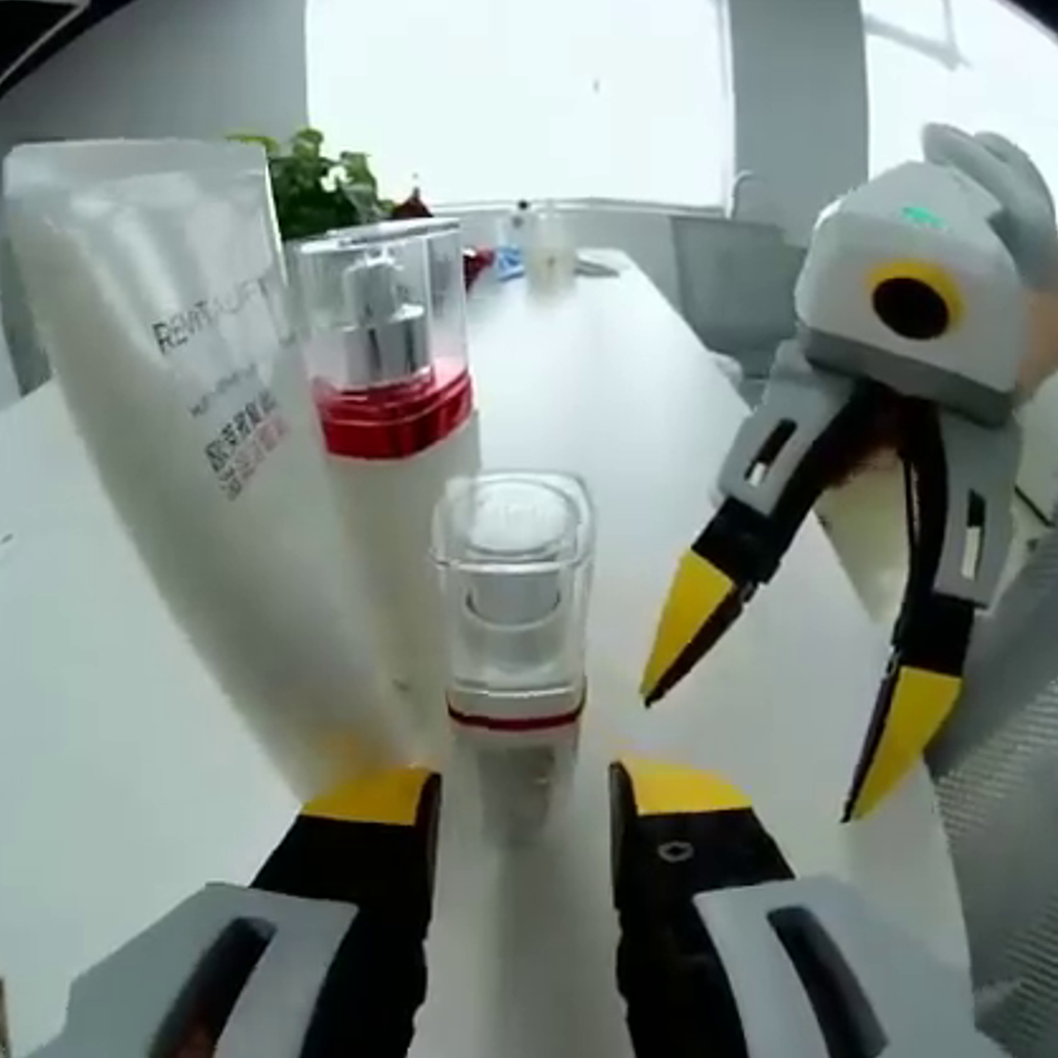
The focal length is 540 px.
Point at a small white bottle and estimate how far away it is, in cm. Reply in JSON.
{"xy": [515, 535], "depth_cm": 8.8}
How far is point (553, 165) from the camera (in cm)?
188.5
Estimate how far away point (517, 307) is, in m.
0.793
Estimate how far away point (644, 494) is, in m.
0.323
